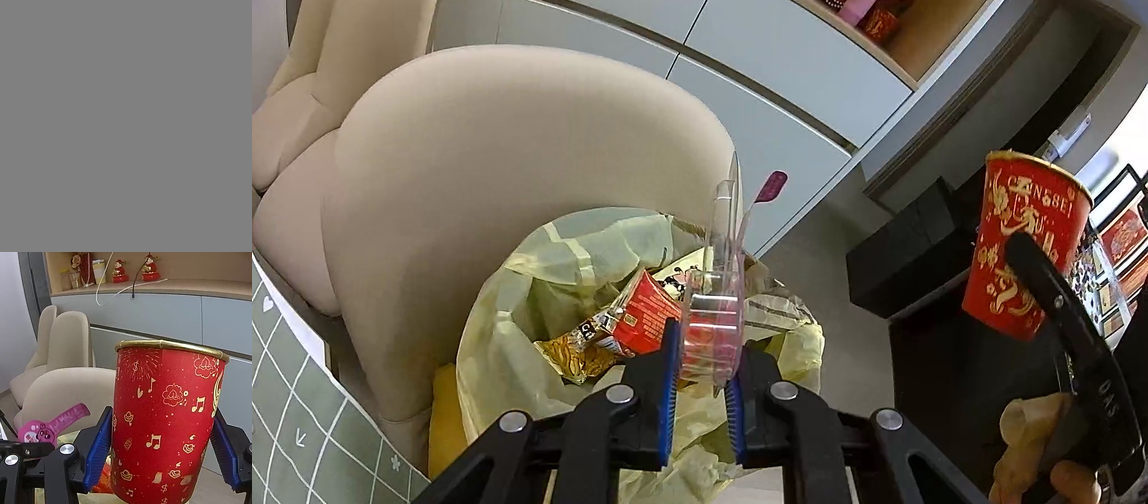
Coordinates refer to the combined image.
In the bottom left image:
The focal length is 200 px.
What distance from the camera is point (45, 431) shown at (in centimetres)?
22.0

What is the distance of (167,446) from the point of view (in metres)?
0.083

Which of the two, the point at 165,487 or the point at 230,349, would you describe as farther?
the point at 230,349

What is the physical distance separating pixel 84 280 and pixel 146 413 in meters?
1.486

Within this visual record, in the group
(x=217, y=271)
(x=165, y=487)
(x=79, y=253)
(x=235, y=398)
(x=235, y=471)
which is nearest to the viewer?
(x=235, y=471)

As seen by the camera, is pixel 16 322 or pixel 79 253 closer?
pixel 79 253

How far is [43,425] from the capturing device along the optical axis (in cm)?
22.1

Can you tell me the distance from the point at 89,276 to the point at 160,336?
885 millimetres

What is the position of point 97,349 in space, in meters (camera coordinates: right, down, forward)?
(-0.175, -0.168, 1.190)

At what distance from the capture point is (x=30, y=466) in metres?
0.076

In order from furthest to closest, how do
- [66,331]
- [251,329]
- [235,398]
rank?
[66,331] > [235,398] > [251,329]

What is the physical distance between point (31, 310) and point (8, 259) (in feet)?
2.271

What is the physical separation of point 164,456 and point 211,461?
1059 millimetres

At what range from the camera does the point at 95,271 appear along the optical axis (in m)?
1.218

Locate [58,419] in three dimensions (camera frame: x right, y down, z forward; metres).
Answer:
(-0.085, 0.052, 0.236)

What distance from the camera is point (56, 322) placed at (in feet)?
3.394

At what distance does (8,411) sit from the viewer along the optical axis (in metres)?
1.892

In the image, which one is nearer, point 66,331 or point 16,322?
point 66,331

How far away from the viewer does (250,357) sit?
1.785 feet

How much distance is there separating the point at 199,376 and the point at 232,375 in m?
0.630

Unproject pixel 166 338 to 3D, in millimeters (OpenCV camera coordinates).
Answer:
(159, -155, 765)

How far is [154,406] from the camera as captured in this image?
3.26 inches

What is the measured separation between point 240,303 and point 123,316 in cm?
53.9
